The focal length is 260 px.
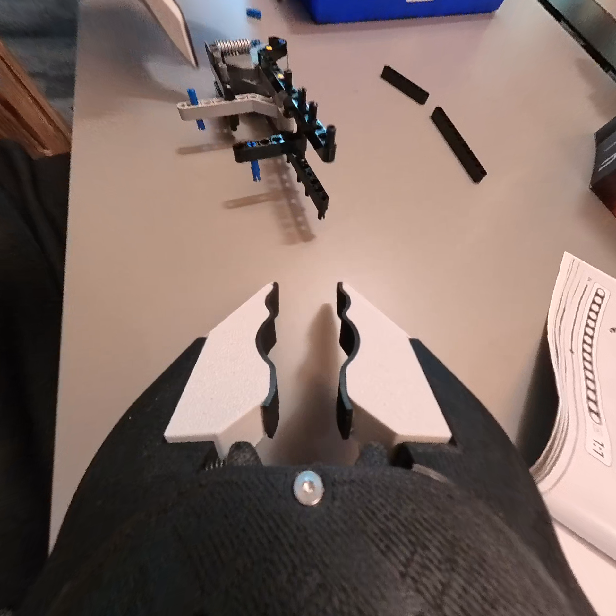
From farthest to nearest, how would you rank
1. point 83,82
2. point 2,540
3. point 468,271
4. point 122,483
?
point 83,82
point 468,271
point 2,540
point 122,483

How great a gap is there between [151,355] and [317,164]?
185mm

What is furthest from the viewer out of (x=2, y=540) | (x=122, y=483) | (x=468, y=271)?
(x=468, y=271)

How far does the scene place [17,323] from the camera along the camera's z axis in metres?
0.148

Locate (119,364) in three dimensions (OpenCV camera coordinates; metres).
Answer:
(-0.103, 0.031, 0.141)

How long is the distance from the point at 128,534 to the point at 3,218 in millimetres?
237

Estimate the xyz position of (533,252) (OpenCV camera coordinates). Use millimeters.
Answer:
(178, -44, 204)

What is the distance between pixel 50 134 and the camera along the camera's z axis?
0.678m

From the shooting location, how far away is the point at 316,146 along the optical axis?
15.2cm

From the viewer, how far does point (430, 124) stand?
246mm

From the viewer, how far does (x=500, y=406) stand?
0.158 metres

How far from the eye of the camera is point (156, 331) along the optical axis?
14.9cm

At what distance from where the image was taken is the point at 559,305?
188 mm

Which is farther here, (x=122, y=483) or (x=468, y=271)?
(x=468, y=271)

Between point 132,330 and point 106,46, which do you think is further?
point 106,46

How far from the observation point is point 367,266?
0.182 m

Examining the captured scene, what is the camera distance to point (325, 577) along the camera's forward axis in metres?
0.040

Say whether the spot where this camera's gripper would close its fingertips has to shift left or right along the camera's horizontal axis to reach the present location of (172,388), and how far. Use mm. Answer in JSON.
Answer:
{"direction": "left", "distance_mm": 39}

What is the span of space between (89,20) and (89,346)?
31.4 cm

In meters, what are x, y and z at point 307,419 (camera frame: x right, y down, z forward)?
(0.000, 0.061, 0.142)

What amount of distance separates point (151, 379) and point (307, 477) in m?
0.122

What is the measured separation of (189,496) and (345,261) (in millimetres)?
157

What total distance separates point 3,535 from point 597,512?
28.2 centimetres

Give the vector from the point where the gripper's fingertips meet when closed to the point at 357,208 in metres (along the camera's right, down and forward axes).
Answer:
(0.038, -0.063, 0.047)

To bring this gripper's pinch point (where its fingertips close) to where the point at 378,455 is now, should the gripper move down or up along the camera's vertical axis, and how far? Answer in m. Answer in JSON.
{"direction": "down", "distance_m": 0.048}

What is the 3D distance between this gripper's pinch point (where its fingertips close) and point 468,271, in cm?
12.5
